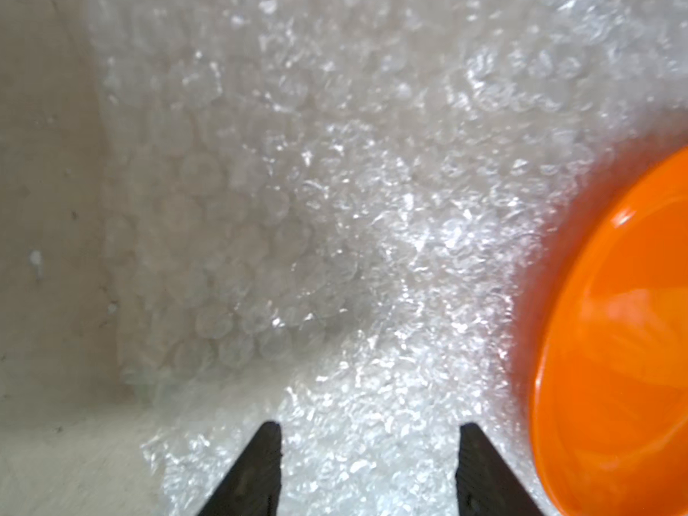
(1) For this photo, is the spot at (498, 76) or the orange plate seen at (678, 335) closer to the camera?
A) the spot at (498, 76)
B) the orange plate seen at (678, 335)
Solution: A) the spot at (498, 76)
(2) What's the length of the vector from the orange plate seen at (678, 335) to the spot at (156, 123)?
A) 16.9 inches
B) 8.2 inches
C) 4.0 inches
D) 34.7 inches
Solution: B) 8.2 inches
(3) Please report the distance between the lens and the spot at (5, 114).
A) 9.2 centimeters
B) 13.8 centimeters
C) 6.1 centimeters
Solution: A) 9.2 centimeters
